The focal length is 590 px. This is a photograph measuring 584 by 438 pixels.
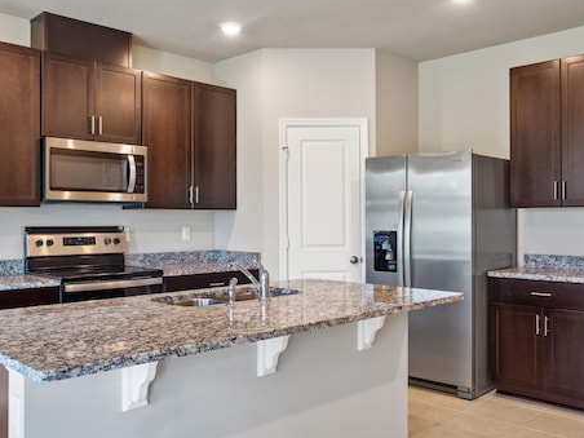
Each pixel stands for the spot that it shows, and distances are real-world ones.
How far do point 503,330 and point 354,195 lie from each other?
149 cm

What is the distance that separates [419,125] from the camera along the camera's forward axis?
5267 millimetres

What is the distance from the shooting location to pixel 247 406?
7.52 feet

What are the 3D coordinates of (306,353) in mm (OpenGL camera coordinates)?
(64, -577, -2527)

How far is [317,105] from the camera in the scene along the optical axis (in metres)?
4.74

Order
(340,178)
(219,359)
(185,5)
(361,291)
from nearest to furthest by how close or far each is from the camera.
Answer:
(219,359) → (361,291) → (185,5) → (340,178)

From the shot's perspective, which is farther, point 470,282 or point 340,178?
point 340,178

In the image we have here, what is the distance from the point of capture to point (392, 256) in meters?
4.38

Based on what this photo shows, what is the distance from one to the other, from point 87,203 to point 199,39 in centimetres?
150

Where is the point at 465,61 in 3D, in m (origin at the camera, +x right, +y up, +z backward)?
(1.46, 1.32, -4.95)

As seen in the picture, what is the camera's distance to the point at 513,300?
4.07 meters

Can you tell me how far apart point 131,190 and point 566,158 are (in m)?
3.01

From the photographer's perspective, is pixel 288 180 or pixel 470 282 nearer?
pixel 470 282

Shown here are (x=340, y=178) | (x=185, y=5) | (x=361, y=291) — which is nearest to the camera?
(x=361, y=291)

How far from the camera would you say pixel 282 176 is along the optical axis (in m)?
4.73

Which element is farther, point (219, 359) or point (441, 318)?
point (441, 318)

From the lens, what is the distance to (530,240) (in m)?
4.50

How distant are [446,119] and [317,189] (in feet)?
4.39

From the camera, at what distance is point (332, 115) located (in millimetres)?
4735

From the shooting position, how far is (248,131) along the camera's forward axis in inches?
192

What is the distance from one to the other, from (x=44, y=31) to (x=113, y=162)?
952 mm

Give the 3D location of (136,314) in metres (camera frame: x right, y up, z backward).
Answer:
(-0.58, -0.36, -2.19)

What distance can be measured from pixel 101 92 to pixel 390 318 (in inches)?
100
